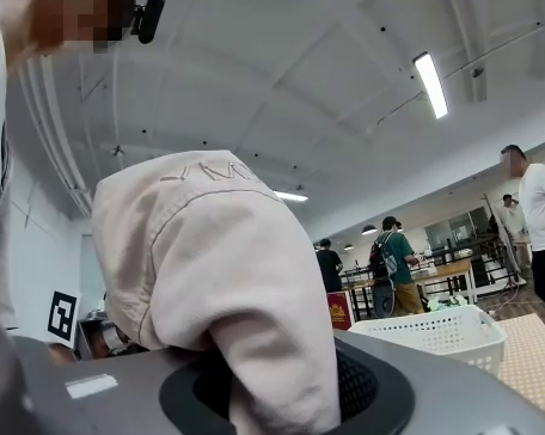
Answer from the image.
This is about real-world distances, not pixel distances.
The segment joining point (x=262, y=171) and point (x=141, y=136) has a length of 2.40 m.
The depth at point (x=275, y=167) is 4.08 m.
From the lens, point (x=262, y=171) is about 3.93 m away.
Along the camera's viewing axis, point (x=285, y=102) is 2.64 m out.
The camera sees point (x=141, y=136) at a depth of 2.62 m.
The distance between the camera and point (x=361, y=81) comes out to 2.30 m.
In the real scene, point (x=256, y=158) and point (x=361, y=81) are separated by 2.42 m, point to point.
